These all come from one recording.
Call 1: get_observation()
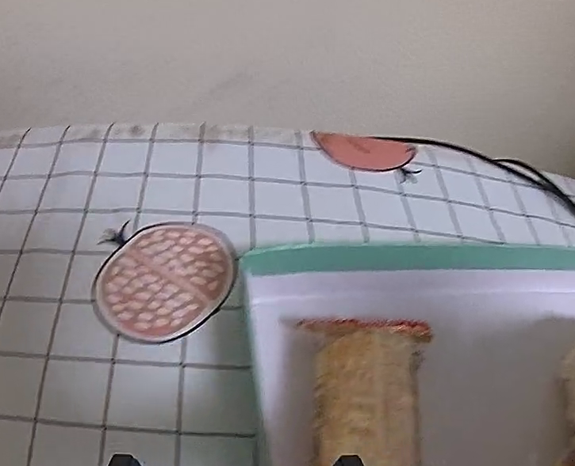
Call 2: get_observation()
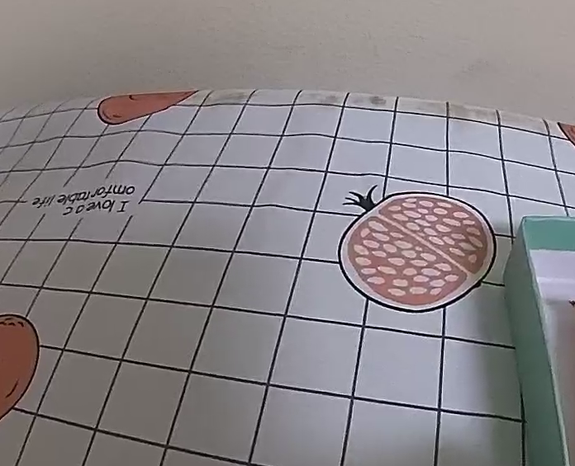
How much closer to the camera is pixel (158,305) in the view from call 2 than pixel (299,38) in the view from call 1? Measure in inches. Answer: 4.4
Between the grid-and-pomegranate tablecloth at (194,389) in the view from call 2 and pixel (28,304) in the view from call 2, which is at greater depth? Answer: pixel (28,304) in the view from call 2
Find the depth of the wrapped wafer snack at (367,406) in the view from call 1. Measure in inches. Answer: 6.2
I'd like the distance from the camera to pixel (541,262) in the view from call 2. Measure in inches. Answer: 7.0
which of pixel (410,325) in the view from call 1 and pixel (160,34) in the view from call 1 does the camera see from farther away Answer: pixel (160,34) in the view from call 1
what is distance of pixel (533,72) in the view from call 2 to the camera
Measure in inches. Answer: 11.7
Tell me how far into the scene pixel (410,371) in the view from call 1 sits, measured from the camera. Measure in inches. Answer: 6.7
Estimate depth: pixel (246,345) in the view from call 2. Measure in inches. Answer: 7.1
